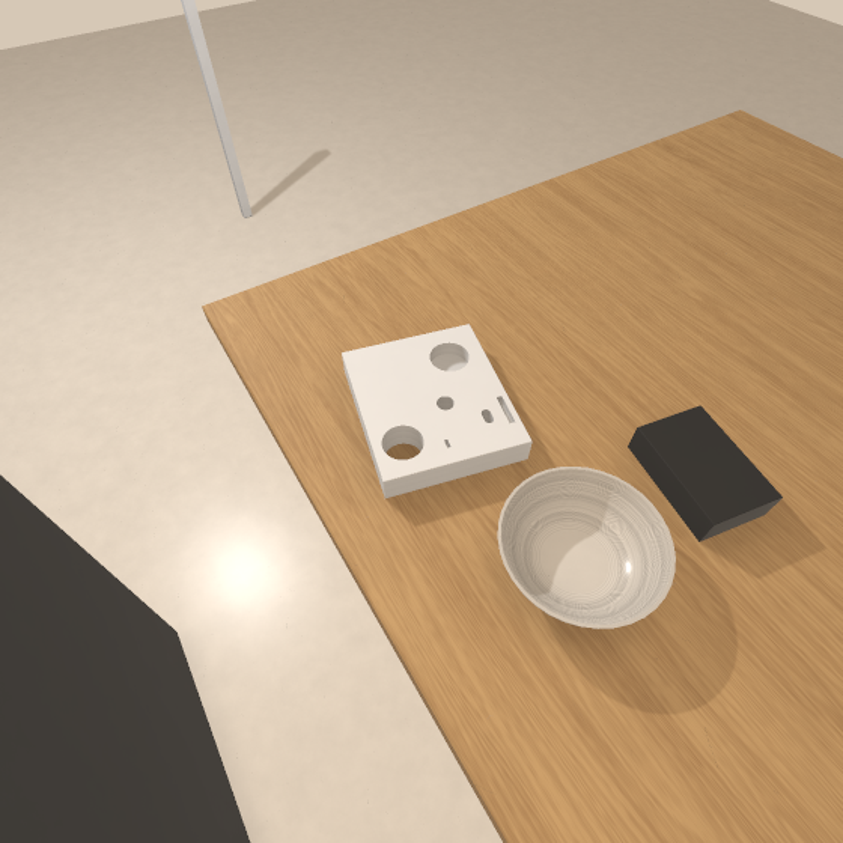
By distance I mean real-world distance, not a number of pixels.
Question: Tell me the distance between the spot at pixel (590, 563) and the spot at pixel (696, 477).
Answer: 5.4 inches

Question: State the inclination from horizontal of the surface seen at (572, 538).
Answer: 0°

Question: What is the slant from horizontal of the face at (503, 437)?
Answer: 0°

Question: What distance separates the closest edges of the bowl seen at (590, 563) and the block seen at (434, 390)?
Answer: 1.9 inches

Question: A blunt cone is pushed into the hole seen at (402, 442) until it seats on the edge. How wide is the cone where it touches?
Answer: 1.8 inches

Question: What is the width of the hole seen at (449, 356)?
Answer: 1.8 inches

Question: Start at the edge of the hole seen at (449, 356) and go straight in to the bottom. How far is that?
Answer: 0.7 inches

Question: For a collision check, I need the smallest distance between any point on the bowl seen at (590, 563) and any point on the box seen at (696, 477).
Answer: 1.9 inches

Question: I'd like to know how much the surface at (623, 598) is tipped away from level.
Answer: 43°

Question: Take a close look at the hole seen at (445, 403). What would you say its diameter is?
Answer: 0.8 inches

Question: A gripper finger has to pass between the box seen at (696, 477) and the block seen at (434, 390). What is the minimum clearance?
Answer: 4.5 inches

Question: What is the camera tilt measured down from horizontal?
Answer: 53°

